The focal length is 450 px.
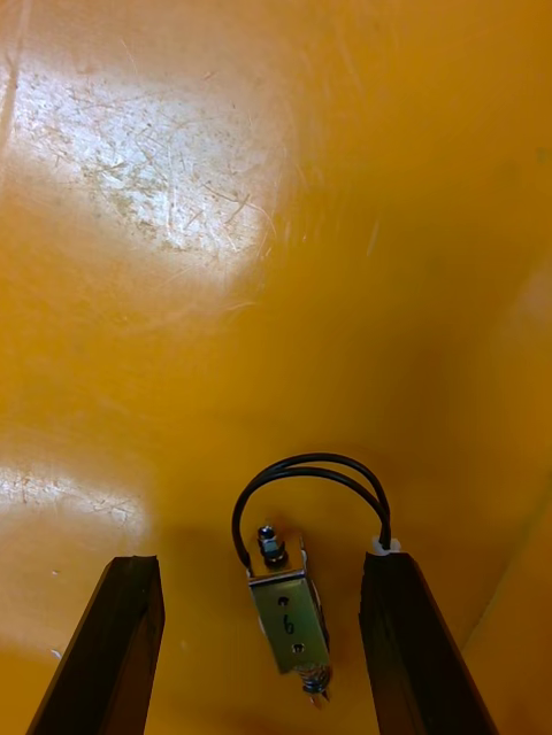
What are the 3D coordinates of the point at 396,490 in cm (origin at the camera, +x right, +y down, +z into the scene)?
(3.4, 3.5, 11.7)

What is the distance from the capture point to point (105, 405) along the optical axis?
112 mm

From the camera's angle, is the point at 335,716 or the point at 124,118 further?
the point at 335,716

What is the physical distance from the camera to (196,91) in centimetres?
9.7

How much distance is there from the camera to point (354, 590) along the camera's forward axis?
0.124 meters

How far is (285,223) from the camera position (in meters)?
0.103

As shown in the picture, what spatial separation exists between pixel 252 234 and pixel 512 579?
115 millimetres

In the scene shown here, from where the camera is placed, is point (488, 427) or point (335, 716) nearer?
point (488, 427)

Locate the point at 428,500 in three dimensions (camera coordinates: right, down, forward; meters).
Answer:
(0.043, 0.038, 0.118)

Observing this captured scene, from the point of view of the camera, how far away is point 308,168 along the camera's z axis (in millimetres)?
100

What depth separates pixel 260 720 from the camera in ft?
0.441

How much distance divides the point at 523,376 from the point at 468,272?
1.17 inches

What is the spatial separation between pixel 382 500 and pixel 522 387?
0.045 metres

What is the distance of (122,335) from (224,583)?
0.073 metres

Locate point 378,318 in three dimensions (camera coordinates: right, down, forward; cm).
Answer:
(2.7, -0.9, 10.7)

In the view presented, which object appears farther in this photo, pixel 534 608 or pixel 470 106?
pixel 534 608

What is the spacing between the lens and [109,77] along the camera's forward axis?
9.6 centimetres

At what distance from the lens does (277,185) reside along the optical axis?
0.101m

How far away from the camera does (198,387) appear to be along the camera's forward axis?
0.111 metres

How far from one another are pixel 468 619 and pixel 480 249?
0.335ft

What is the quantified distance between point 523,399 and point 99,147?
117mm
